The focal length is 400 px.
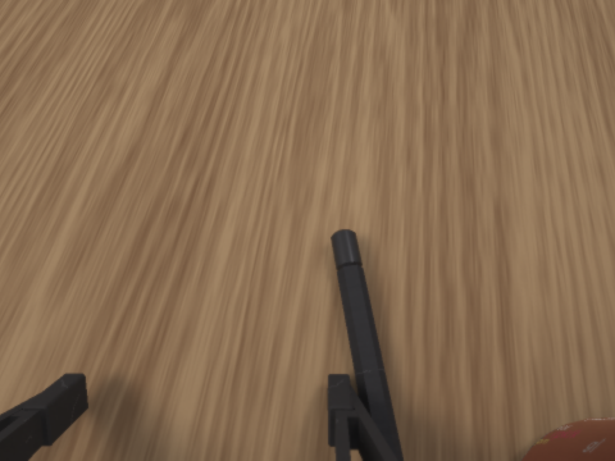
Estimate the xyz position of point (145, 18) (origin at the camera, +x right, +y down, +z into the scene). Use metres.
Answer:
(-0.077, -0.101, 0.192)

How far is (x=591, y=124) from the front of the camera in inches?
5.73

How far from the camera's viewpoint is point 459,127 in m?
0.15

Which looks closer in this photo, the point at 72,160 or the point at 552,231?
the point at 552,231

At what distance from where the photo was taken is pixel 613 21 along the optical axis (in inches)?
6.67

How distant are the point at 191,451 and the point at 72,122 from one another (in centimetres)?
13.4

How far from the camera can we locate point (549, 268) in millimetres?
122

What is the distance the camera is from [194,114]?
162mm

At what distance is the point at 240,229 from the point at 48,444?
0.248 ft

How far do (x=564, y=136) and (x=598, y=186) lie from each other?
0.075 feet

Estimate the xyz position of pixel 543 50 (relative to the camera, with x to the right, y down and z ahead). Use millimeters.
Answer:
(100, -76, 164)

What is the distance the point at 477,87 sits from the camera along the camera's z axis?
15.8 cm

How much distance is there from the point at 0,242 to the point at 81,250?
3.0cm

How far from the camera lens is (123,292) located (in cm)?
13.0

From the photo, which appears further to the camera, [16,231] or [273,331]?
[16,231]

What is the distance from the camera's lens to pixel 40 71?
18.0 centimetres
